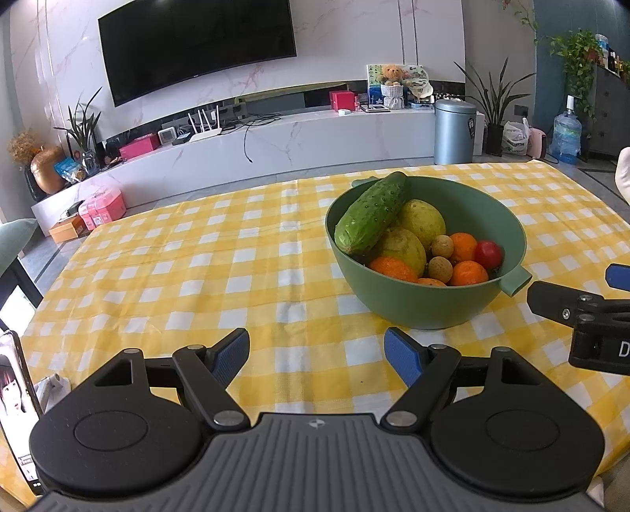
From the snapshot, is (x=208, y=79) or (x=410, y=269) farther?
(x=208, y=79)

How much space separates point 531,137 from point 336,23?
1.58m

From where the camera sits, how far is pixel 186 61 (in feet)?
4.28

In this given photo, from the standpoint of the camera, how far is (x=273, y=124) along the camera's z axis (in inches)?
60.24

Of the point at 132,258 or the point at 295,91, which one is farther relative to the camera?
the point at 295,91

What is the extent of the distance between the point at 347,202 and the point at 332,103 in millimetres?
1660

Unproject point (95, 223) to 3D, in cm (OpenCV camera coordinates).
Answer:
(-141.9, -25.4, 149.6)

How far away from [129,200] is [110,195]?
5.76 inches

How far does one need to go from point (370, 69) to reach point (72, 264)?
6.056 ft

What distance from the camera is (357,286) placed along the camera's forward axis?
0.796ft

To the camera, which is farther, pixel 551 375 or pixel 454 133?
pixel 454 133

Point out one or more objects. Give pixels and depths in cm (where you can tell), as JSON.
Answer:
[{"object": "green bowl", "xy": [429, 307], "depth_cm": 20.5}, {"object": "red tomato", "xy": [488, 254], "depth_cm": 25.9}, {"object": "phone", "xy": [16, 398]}, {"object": "yellow checked tablecloth", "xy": [197, 268], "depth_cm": 36.9}, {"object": "cucumber", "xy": [372, 213], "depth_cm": 23.4}]

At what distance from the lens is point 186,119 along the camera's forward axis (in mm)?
1607

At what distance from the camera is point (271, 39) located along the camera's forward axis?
1305 millimetres

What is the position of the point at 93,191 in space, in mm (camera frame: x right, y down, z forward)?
(-1512, -489, 1539)

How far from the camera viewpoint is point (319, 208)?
456 millimetres

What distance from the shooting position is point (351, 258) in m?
0.23

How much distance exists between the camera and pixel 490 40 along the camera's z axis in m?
1.39
